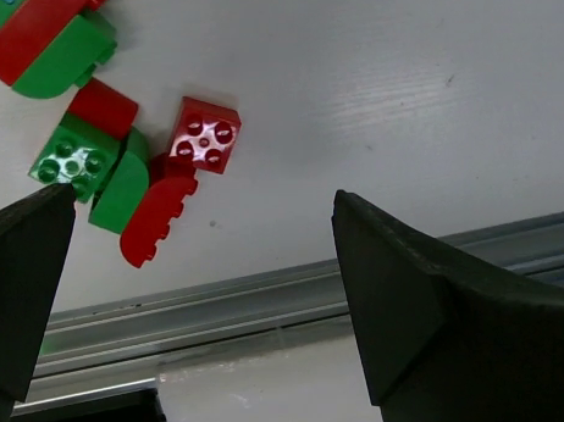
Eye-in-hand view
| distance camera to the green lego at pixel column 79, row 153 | 226 mm. |
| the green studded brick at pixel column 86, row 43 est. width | 24 mm. |
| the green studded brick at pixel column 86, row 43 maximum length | 49 mm. |
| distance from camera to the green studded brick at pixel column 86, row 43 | 212 mm. |
